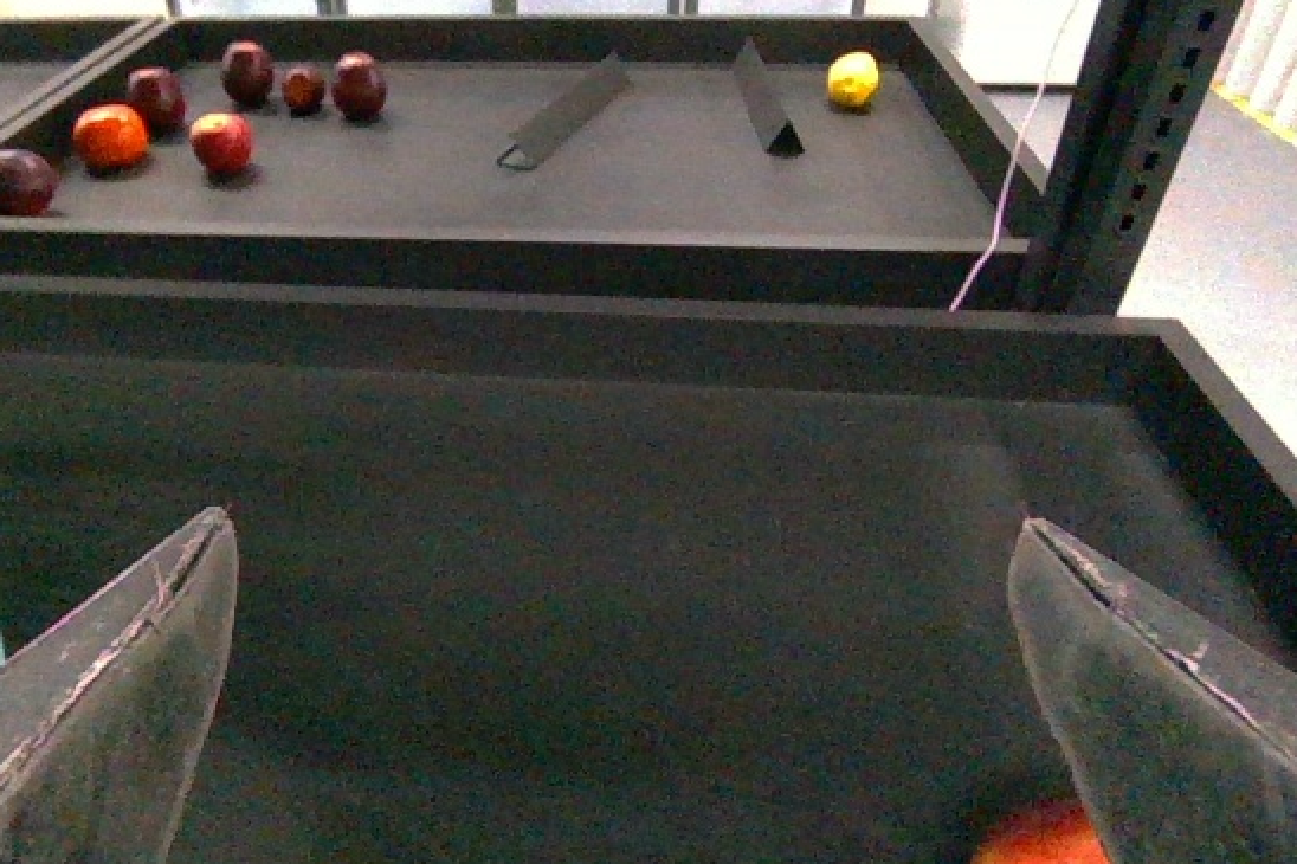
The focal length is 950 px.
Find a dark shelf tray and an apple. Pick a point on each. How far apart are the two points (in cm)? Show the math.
Dark shelf tray: at (626, 588), depth ≈ 60.3 cm
Apple: at (221, 136), depth ≈ 107.5 cm
Difference in the image plane ≈ 57.5 cm
Depth difference = 107.5 − 60.3 = 47.2 cm
Distance = √(difference in the image plane² + depth difference²) = √(57.5² + 47.2²) = 74.4 cm
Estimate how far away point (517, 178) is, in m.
1.052
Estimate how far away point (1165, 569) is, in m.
0.608
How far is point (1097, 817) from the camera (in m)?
0.087
